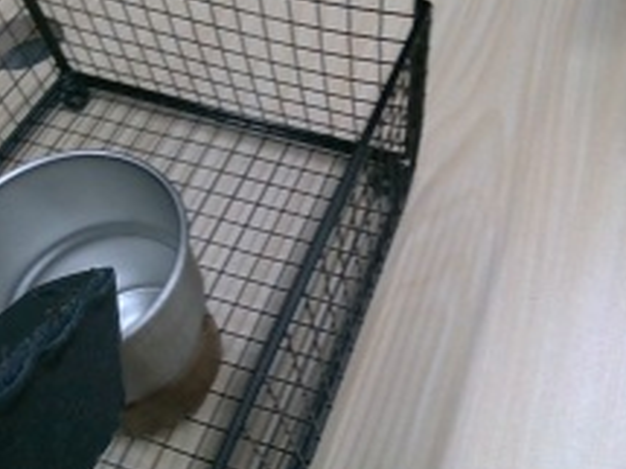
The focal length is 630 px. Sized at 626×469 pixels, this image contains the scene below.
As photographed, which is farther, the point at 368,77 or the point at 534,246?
the point at 368,77

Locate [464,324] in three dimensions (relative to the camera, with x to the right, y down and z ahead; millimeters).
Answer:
(66, 39, 270)

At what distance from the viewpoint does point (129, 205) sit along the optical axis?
0.230m

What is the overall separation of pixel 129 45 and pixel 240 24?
2.63 inches

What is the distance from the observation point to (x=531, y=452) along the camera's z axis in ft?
0.782

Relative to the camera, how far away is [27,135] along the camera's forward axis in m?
0.341

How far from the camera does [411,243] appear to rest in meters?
0.294

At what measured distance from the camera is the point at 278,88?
0.354 meters

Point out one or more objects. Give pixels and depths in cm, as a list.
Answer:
- tin (71, 249): 24.0 cm

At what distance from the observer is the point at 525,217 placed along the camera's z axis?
29.8cm

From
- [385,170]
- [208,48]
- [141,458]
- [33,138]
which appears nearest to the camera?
[141,458]

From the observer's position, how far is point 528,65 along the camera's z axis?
1.160 feet

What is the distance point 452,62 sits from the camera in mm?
358

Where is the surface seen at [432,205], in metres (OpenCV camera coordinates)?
(0.058, -0.014, 0.305)

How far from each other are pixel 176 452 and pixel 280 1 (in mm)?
277

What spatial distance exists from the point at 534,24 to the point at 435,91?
83mm

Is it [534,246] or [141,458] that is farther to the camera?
[534,246]

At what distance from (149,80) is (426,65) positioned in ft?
0.574
